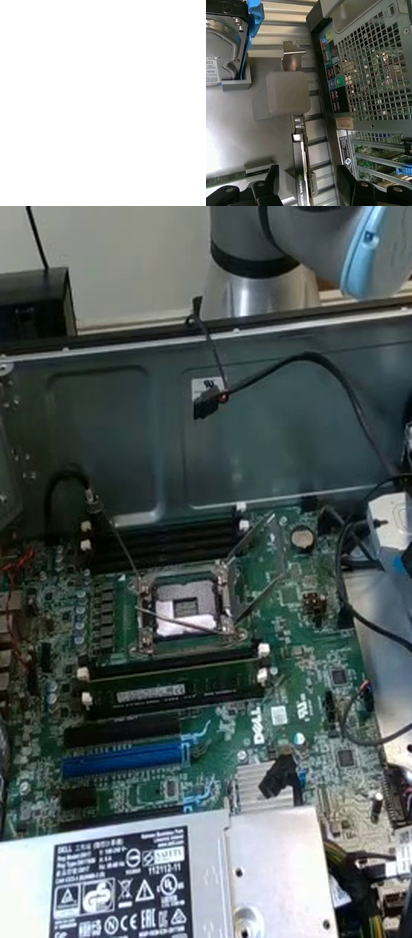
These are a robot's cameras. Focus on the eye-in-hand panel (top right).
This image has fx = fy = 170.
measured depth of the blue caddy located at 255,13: 8.7 centimeters
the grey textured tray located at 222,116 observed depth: 21.0 centimeters
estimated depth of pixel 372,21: 18.8 centimeters
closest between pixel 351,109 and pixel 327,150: pixel 351,109
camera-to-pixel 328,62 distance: 26.8 centimeters
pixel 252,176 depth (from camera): 19.8 centimeters
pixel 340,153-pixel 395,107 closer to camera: pixel 395,107
